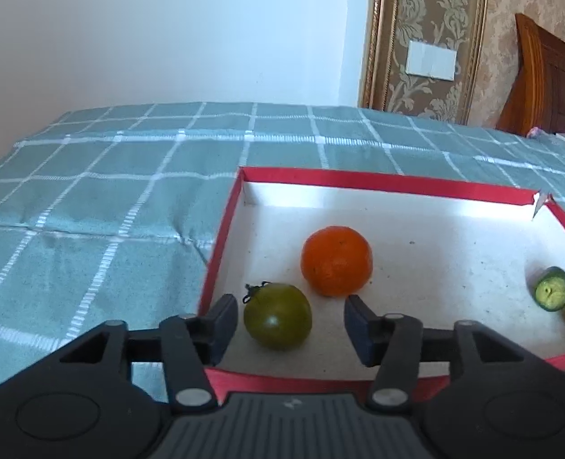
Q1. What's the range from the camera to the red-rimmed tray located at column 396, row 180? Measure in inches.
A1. 11.0 in

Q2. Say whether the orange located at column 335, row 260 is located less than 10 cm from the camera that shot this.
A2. no

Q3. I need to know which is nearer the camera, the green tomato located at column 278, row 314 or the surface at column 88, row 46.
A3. the green tomato located at column 278, row 314

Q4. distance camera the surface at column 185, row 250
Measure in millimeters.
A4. 236 mm

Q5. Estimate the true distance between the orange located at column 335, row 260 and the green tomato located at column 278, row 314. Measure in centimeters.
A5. 5.1 cm

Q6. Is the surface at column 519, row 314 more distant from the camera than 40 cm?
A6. no

